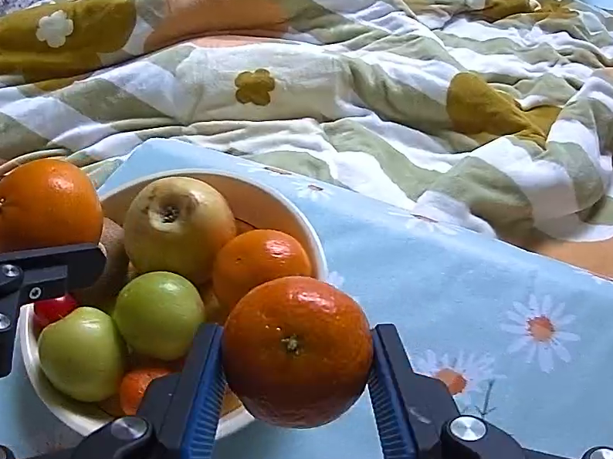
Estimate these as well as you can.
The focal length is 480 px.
With respect to the camera, is the mandarin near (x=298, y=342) moved farther or closer when it's brought to the cream ceramic bowl near (x=259, y=206)?
farther

Based on the image, is the mandarin less than 5 centimeters across?
Yes.

In the image, to move the cream ceramic bowl near (x=259, y=206) to the mandarin, is the direction down or up?
down

